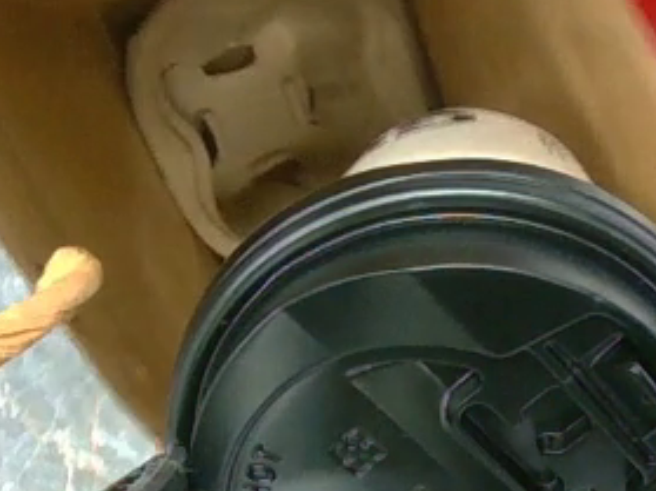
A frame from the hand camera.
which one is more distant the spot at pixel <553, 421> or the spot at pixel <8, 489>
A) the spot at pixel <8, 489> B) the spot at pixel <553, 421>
A)
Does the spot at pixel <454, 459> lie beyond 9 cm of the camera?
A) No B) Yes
B)
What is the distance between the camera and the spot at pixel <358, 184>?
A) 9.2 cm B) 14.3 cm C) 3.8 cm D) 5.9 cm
B)
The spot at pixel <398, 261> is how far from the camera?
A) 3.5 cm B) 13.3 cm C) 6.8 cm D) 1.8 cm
B)
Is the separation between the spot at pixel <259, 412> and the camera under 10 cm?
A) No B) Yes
A)
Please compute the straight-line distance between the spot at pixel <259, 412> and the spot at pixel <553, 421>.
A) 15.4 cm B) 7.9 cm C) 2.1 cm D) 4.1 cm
D)
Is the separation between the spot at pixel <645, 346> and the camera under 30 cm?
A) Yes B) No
A)
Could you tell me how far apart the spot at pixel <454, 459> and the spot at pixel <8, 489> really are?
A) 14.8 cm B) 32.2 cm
B)
